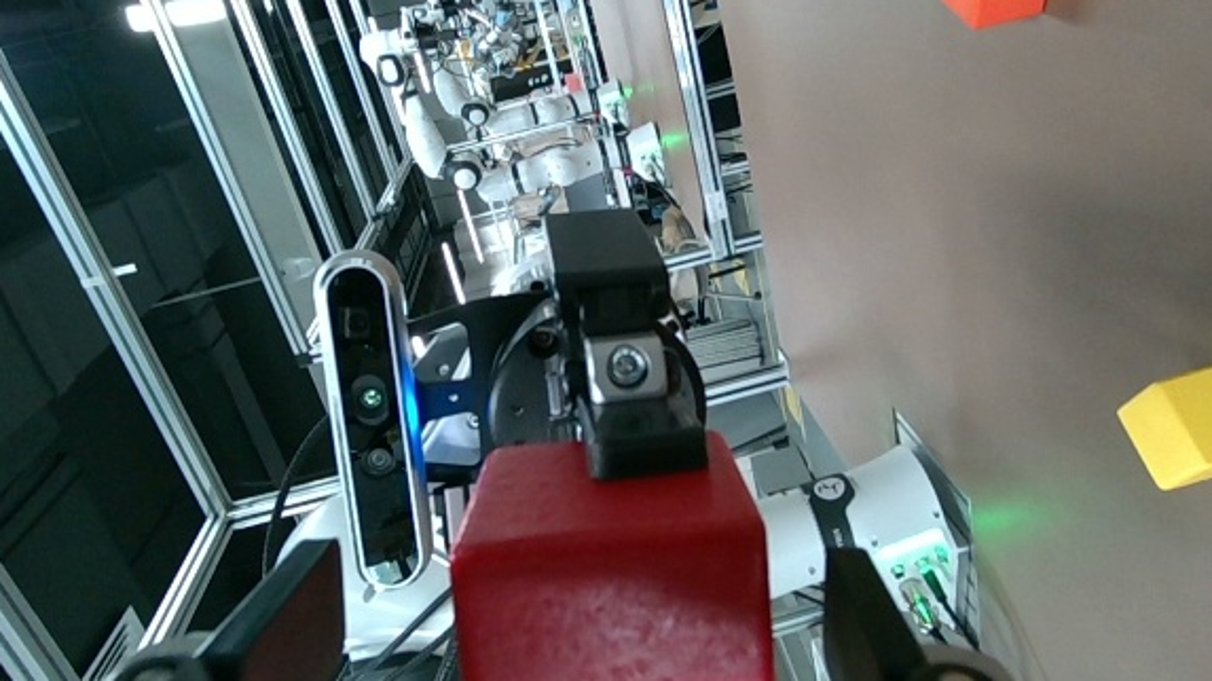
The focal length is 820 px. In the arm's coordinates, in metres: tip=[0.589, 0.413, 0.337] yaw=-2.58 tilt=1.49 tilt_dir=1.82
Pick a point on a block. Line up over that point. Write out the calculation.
Block: pixel (608, 620)
Going straight down, the gripper lands: right of the picture
Gap right in the picture ≈ 0.009 m, after correcting for the viewing angle (in raw pixels, the point is left of the landing spot)
Gap up in the picture ≈ 0.014 m
Picture right, in the arm's axes = (cos(yaw), sin(yaw)) = (cos(-2.58), sin(-2.58)) = (-0.846, -0.533)
Picture up, in the arm's axes = (-sin(yaw), cos(yaw)) = (0.533, -0.846)
Move = gap right × picture right + gap up × picture up = 0.009 × (-0.846, -0.533) + 0.014 × (0.533, -0.846) = (0.000, -0.017) m
New position = tip + move = (0.589, 0.413) + (0.000, -0.017) = (0.589, 0.396) m
Distance to move = √(0.000² + (-0.017)²) = 0.017 m
Lined up already (within 0.02 m)? 0.017 < 0.02, so yes
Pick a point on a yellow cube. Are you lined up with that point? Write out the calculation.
Yellow cube: pixel (1208, 426)
Going straight down, the gripper lands: right of the picture
Gap right in the picture ≈ 0.054 m, after correcting for the viewing angle (in raw pixels, the point is left of the landing spot)
Gap up in the picture ≈ -0.257 m
Picture right, in the arm's axes = (cos(yaw), sin(yaw)) = (cos(-2.58), sin(-2.58)) = (-0.846, -0.533)
Picture up, in the arm's axes = (-sin(yaw), cos(yaw)) = (0.533, -0.846)
Move = gap right × picture right + gap up × picture up = 0.054 × (-0.846, -0.533) + (-0.257) × (0.533, -0.846) = (-0.183, 0.189) m
New position = tip + move = (0.589, 0.413) + (-0.183, 0.189) = (0.406, 0.602) m
Distance to move = √((-0.183)² + 0.189²) = 0.263 m
Lined up (within 0.02 m)? 0.263 ≥ 0.02, so no
